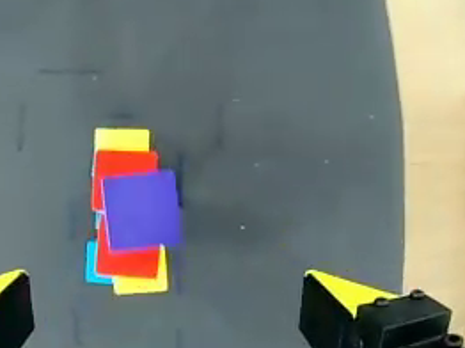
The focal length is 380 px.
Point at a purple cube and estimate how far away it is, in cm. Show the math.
Position in the image: (142, 210)
Opposite edges: (104, 215), (178, 206)
Size in the image = √((178 - 104)² + (215 - 206)²) = 75 px
Real size ≈ 3.8 cm
Distance from the camera = focal length · real size / size in the image = 380 · 3.8 / 75 = 19.3 cm
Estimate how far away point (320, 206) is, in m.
0.304
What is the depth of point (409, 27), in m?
1.176
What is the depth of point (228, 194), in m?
0.299
